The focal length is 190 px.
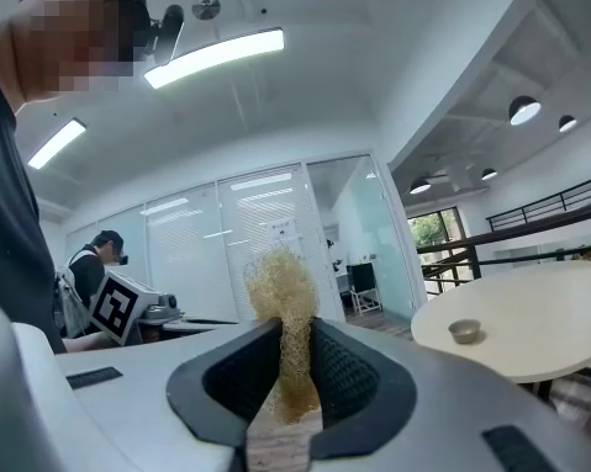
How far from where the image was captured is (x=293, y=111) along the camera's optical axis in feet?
7.488

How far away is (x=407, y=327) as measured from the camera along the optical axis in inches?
83.34

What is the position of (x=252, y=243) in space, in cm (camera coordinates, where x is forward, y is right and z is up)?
(202.8, -47.8, -8.5)

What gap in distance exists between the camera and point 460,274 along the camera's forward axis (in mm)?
5430

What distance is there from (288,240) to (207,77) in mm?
2358

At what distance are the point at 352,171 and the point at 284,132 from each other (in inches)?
45.30

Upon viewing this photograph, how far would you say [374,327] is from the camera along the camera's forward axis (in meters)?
2.508

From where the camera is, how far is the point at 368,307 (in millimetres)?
3382

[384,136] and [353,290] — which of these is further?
[353,290]

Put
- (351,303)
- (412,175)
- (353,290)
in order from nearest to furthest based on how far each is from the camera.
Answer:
(353,290) < (351,303) < (412,175)

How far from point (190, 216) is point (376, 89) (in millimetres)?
2844

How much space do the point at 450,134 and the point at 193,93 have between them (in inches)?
229.06

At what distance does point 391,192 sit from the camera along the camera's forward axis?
2100 mm

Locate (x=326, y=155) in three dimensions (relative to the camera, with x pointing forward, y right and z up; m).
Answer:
(2.190, 0.389, 1.009)

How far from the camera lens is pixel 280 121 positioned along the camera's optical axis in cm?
226.3

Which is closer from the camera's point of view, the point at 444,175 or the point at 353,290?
the point at 353,290

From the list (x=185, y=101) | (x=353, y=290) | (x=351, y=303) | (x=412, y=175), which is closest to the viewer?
(x=185, y=101)

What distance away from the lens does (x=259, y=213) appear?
2083 mm

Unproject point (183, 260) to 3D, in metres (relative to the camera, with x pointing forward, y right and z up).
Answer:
(1.981, -1.310, -0.300)

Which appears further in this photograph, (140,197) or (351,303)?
(351,303)

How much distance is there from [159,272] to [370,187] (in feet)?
9.707

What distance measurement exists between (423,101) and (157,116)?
11.236ft

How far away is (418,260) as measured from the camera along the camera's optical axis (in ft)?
6.451
